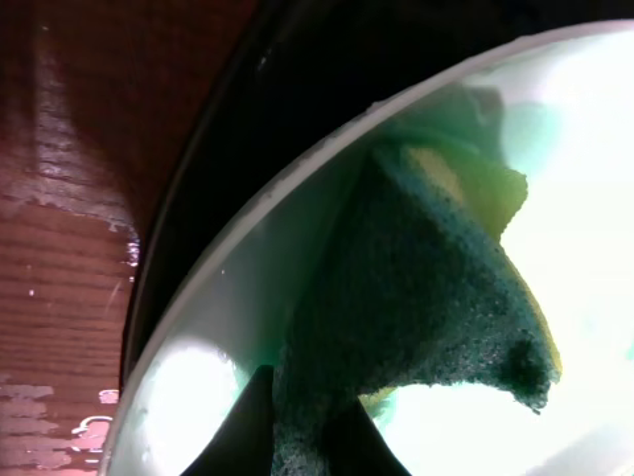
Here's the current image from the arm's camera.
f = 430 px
In three-dimensional space, how far apart are pixel (x=550, y=239) and pixel (x=614, y=136)? Roughly is fine. Tell me briefly.
Just about 0.03 m.

Now find how far pixel (x=25, y=25) is from pixel (x=572, y=249). Roughly is fine. Tell me briefly.
I get 0.14 m.

What's the range from the camera to pixel (x=300, y=37)? Roughly is fine. Tell me briefly.
Its depth is about 0.08 m.

Find the real distance, not the image one, between pixel (x=618, y=352) and pixel (x=221, y=436). Roughly is fine. Tell me briefly.
Approximately 0.15 m.

I'm trying to figure out if pixel (x=25, y=25) or pixel (x=550, y=239) is closer to the camera. Which? Tell me briefly.
Pretty sure it's pixel (x=25, y=25).

